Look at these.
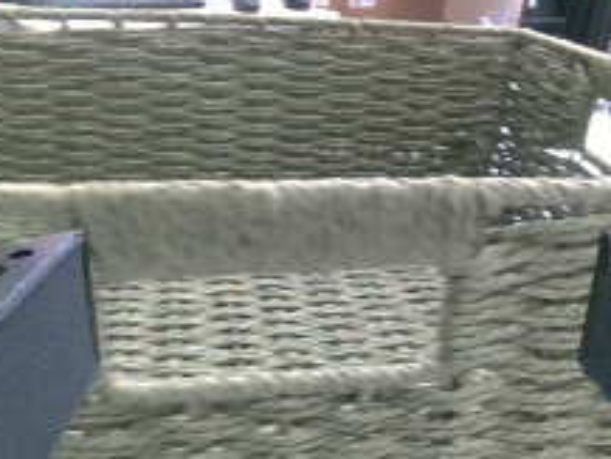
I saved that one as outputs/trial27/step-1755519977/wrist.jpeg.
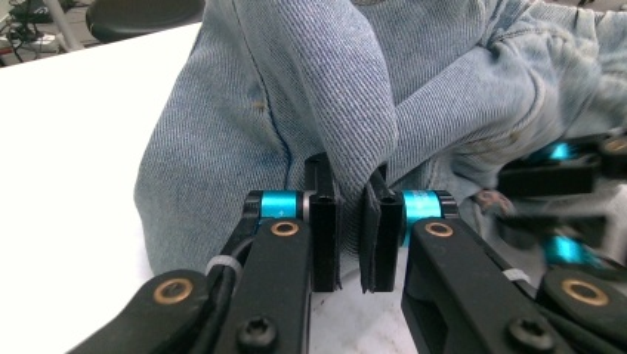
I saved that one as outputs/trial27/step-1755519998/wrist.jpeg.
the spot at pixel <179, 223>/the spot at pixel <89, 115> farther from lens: the spot at pixel <89, 115>
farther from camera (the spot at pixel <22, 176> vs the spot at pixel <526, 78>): the spot at pixel <22, 176>
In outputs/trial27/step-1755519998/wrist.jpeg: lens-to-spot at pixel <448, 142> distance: 123 millimetres
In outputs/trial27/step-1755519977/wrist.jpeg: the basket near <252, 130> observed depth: 367 millimetres
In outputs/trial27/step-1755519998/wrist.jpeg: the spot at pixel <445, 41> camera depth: 132 millimetres
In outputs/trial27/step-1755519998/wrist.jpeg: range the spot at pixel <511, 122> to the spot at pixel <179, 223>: 138 millimetres
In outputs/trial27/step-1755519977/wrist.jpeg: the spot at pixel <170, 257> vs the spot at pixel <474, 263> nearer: the spot at pixel <170, 257>
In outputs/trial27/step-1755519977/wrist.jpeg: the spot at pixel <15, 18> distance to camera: 312 millimetres
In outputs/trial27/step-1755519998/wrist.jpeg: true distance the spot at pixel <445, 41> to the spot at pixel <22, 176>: 227 millimetres
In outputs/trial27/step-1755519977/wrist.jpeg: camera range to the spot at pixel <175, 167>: 363 millimetres
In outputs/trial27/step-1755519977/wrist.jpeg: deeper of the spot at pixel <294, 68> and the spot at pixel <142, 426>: the spot at pixel <294, 68>
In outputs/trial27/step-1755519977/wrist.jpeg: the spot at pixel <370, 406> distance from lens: 167 millimetres
